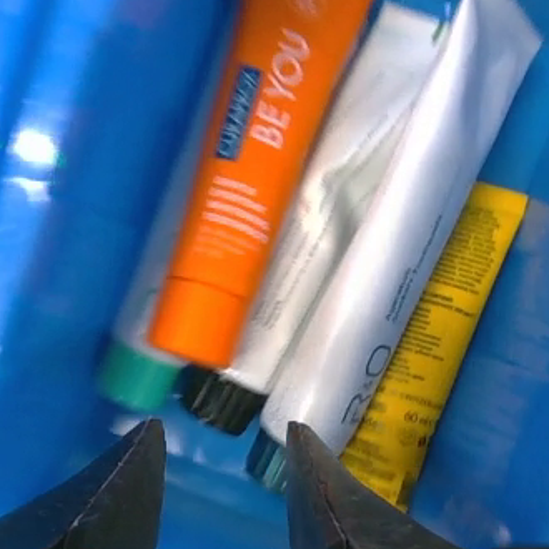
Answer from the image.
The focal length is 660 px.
Depth-wise, along the approach, the yellow tube near x=386, y=451 lies in front of the fingers by 40 mm.
The side offset from the fingertips to the white tube near x=335, y=368 works out to 34 mm to the right.
Seen from the wrist camera, the yellow tube near x=386, y=451 is offset from the fingertips by 54 mm to the right.
Only counting the approach direction, the orange tube near x=305, y=10 is forward of the fingertip plane by 140 mm.
The along-axis distance from the fingertips to the white tube near x=335, y=368 works out to 51 mm.
For the fingers to line up with the orange tube near x=305, y=10, the hand should shift 24 mm to the right.
